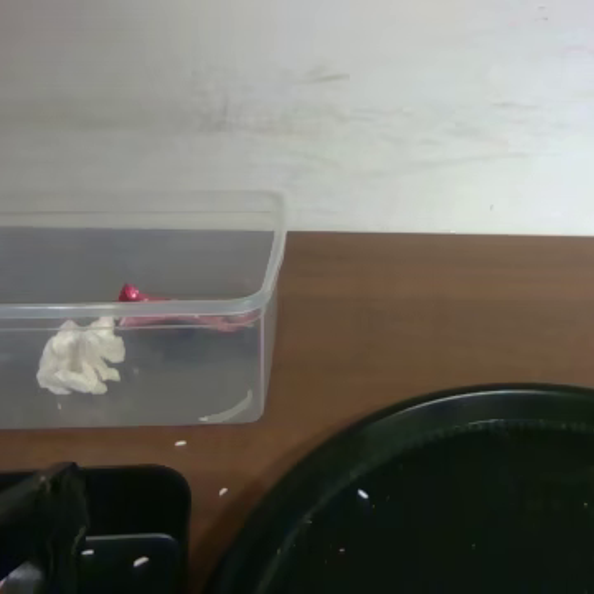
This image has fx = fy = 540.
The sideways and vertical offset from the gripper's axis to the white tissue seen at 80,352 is 15.1 cm to the left and 8.6 cm down.
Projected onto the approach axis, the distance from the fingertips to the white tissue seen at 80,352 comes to 18.4 cm.
